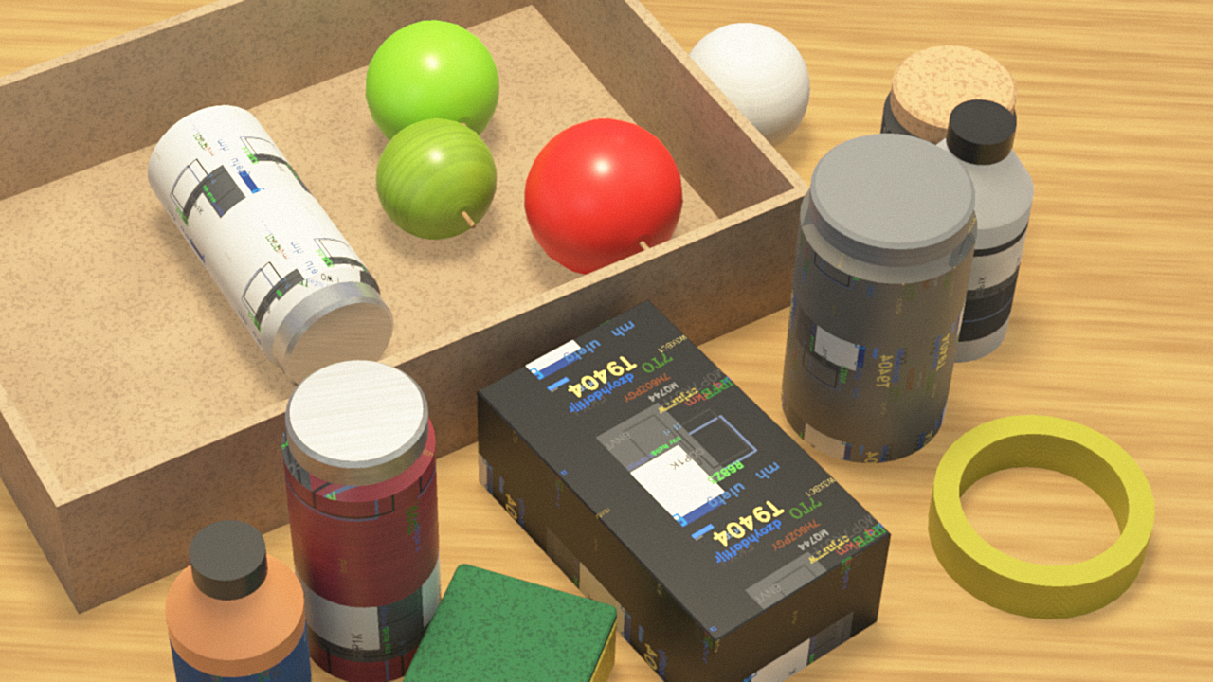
Between the bottle at (237, 612) and the jar at (268, 243), the greater distance from the camera belongs to the jar.
The z-distance from the camera to the spot at (332, 618) is 1.11 meters.
Between the spot at (534, 69) and the spot at (669, 355), the one lying at greater depth is the spot at (534, 69).
In camera coordinates, the box at (679, 505) has a depth of 1.14 meters.
The z-distance from the camera to the spot at (132, 268) is 1.31 meters.
The estimated depth of the spot at (188, 214) from the camera is 1.28 meters.
The range from the camera to the spot at (164, 536) is 1.17 meters.
